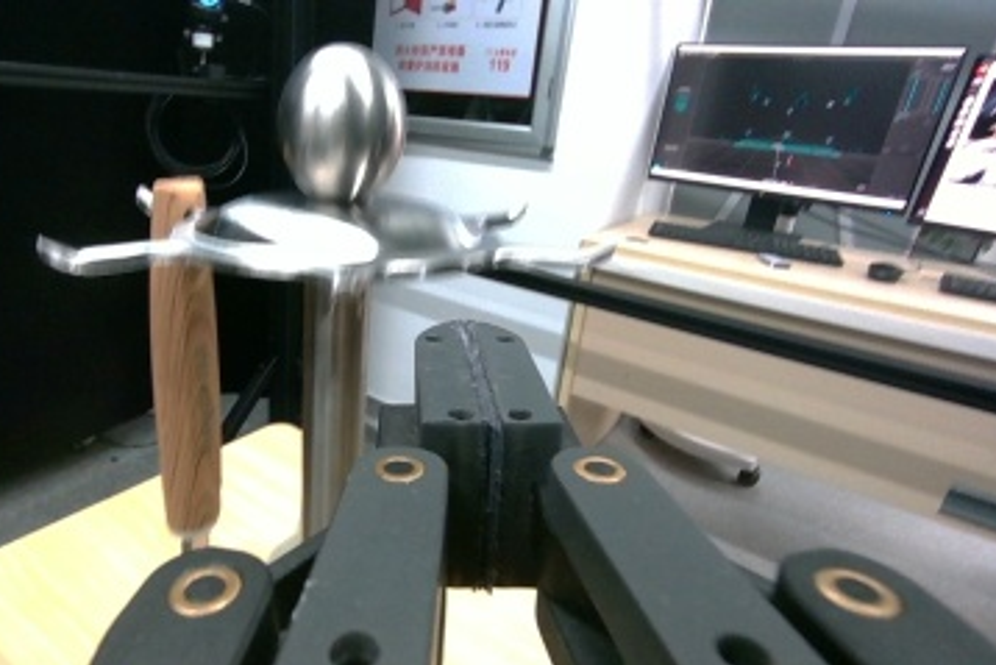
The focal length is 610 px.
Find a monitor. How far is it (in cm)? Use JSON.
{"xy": [797, 126], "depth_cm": 144.0}
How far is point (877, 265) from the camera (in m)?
1.279
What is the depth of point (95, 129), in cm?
134.2
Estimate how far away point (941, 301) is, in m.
1.145
